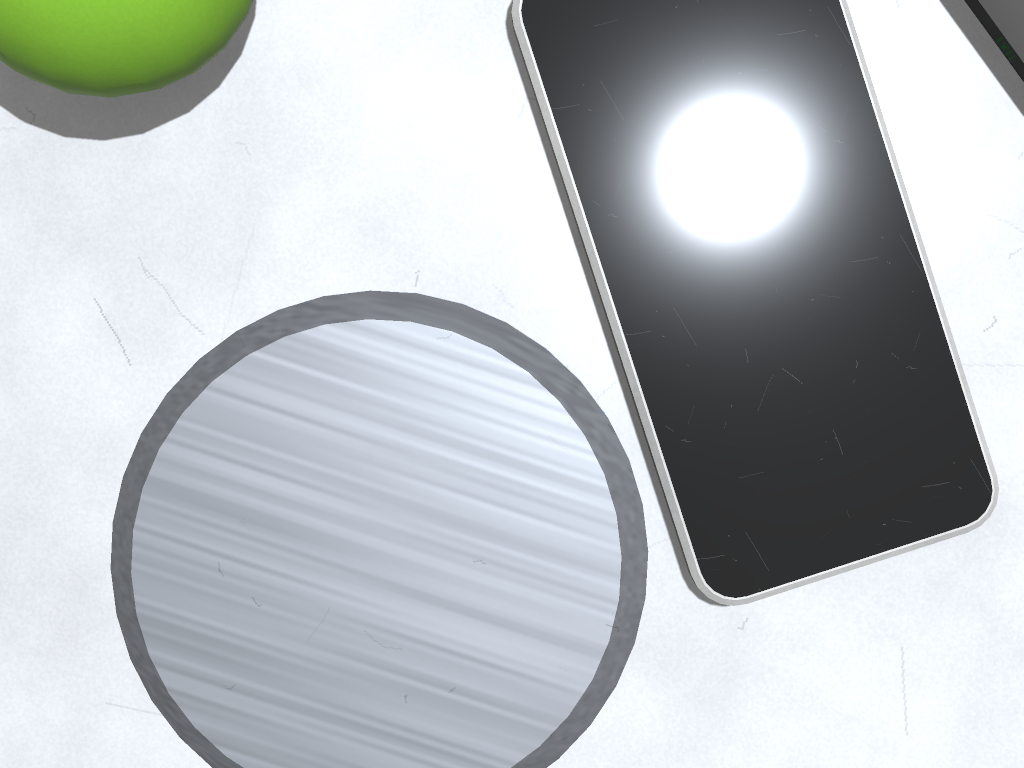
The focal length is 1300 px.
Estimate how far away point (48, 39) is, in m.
0.235
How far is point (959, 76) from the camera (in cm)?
28.2
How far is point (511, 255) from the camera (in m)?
0.284
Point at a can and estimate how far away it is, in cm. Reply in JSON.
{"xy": [379, 543], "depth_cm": 17.5}
